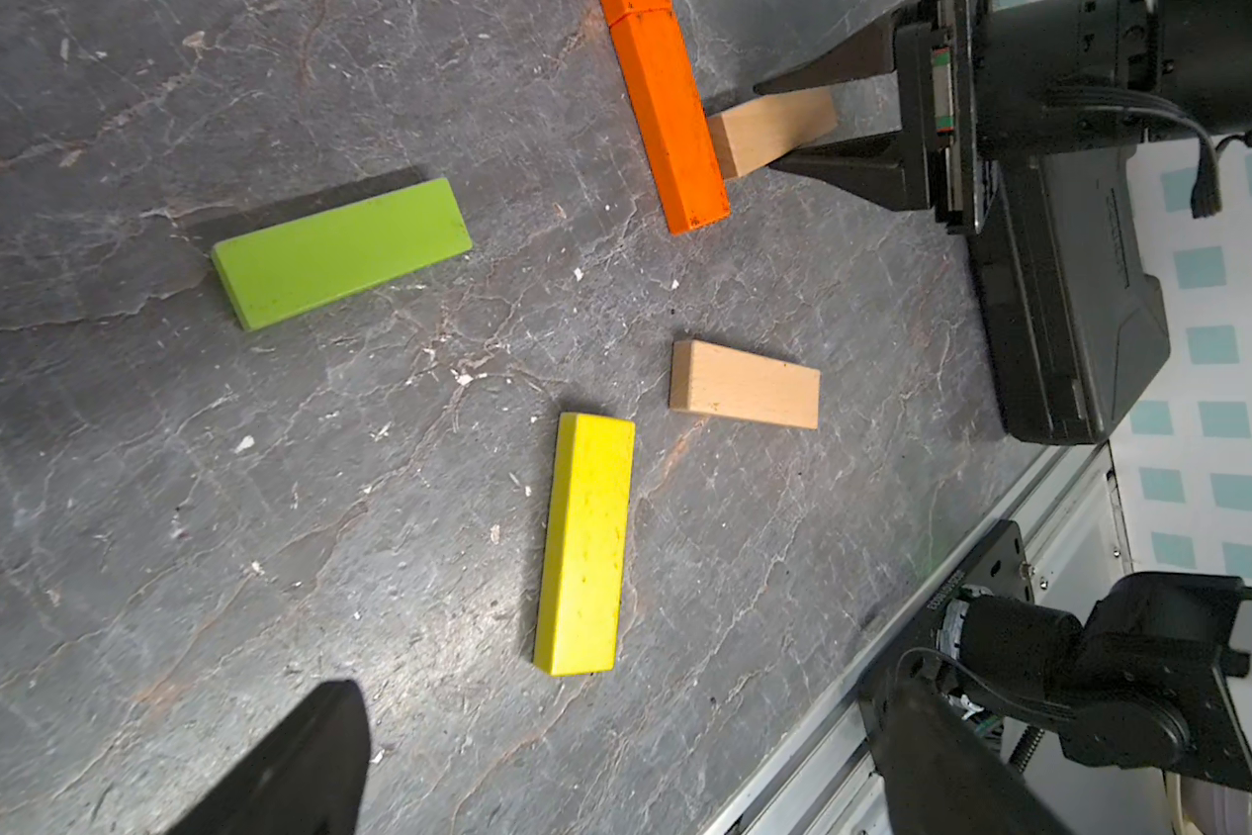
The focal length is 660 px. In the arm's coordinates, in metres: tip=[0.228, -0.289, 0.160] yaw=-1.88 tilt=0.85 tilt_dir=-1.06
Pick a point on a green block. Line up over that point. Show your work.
Green block: pixel (318, 258)
Going straight down, the gripper lands at: (338, 564)
Offset right in the image ≈ -0.013 m
Offset up in the image ≈ 0.087 m
Image right, in the arm's axes = (cos(yaw), sin(yaw)) = (cos(-1.88), sin(-1.88)) = (-0.304, -0.953)
Image up, in the arm's axes = (-sin(yaw), cos(yaw)) = (0.953, -0.304)
Move = offset right × image right + offset up × image up = -0.013 × (-0.304, -0.953) + 0.087 × (0.953, -0.304) = (0.087, -0.014) m
New position = tip + move = (0.228, -0.289) + (0.087, -0.014) = (0.315, -0.303) m
Distance to move = √(0.087² + (-0.014)²) = 0.088 m
Lined up to begin with (within 0.02 m)? 0.088 ≥ 0.02, so no
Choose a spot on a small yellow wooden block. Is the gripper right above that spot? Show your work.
Small yellow wooden block: pixel (727, 382)
Going straight down, the gripper lands at: (338, 564)
Offset right in the image ≈ 0.162 m
Offset up in the image ≈ 0.058 m
Image right, in the arm's axes = (cos(yaw), sin(yaw)) = (cos(-1.88), sin(-1.88)) = (-0.304, -0.953)
Image up, in the arm's axes = (-sin(yaw), cos(yaw)) = (0.953, -0.304)
Move = offset right × image right + offset up × image up = 0.162 × (-0.304, -0.953) + 0.058 × (0.953, -0.304) = (0.006, -0.172) m
New position = tip + move = (0.228, -0.289) + (0.006, -0.172) = (0.234, -0.461) m
Distance to move = √(0.006² + (-0.172)²) = 0.172 m
Lined up (within 0.02 m)? 0.172 ≥ 0.02, so no
